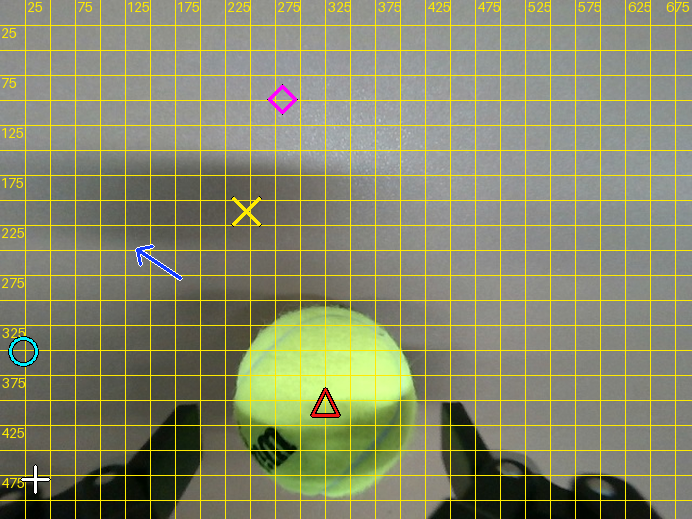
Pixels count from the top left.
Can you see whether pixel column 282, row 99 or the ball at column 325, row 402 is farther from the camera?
Pixel column 282, row 99, by depth.
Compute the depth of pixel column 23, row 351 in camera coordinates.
The depth is 17.0 centimetres.
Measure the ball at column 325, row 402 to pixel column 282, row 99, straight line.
Looks like 11.3 centimetres.
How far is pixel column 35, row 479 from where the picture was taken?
Its depth is about 18.3 centimetres.
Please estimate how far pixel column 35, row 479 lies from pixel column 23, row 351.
6.1 centimetres or so.
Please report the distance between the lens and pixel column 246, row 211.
Somewhere near 17.0 centimetres.
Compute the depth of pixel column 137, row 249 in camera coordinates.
Maybe 16.7 centimetres.
